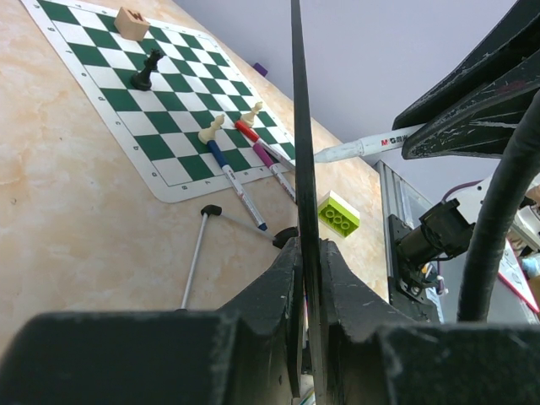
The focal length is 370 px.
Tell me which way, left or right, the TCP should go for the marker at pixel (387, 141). Hmm, right.
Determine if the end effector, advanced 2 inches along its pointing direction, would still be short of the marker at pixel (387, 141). yes
